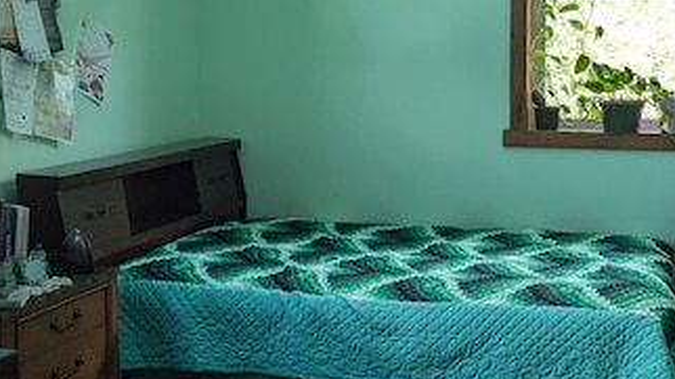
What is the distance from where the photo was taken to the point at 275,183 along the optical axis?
4.61 metres

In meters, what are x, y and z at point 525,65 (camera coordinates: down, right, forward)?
(-0.51, 0.78, 4.17)

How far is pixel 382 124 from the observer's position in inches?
173

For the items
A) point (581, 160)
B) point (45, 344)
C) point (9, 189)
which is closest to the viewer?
point (45, 344)

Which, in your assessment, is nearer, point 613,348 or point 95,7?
point 613,348

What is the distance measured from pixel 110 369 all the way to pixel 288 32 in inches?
70.8

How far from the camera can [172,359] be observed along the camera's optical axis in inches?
133

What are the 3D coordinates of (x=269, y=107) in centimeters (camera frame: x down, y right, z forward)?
(-36, -30, 456)

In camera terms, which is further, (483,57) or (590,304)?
(483,57)

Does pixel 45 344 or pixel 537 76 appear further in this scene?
pixel 537 76

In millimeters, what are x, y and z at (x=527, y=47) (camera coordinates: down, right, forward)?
(-590, 784, 4165)

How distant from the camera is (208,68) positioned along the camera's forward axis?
463cm

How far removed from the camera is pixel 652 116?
162 inches

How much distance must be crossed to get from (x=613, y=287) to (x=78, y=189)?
180 centimetres

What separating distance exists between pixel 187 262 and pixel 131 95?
0.86m

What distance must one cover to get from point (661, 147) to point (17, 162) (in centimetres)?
239

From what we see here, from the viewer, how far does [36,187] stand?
3.39m

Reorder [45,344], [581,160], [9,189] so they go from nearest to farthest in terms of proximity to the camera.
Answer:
1. [45,344]
2. [9,189]
3. [581,160]

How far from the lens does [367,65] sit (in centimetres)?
439

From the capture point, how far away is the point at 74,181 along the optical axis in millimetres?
3451

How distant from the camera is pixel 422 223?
4403mm

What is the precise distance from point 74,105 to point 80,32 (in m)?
0.27

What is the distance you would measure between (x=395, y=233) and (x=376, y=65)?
75 centimetres
